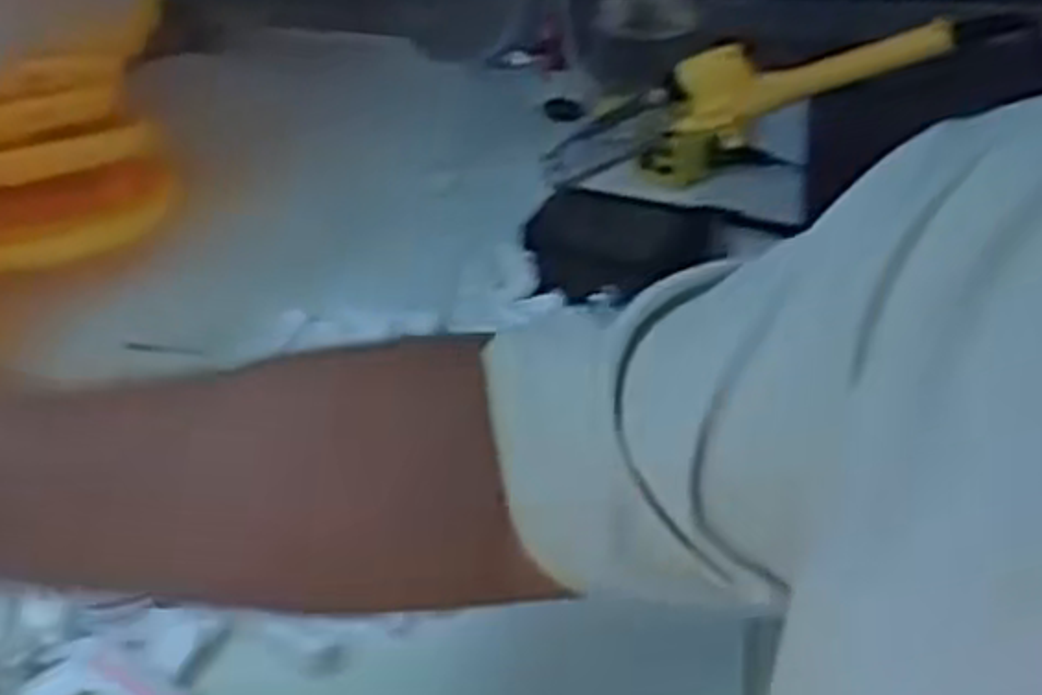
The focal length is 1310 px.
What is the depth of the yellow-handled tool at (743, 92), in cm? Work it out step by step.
Opposite edges: (545, 174), (1026, 22)
True size across the view ≈ 26.9 cm
Size in pixels = sqrt((1026 - 545)^2 + (174 - 22)^2) = 504 px
Distance from the camera = focal length * true size / size in pixels = 1310 * 26.9 / 504 = 69.9 cm
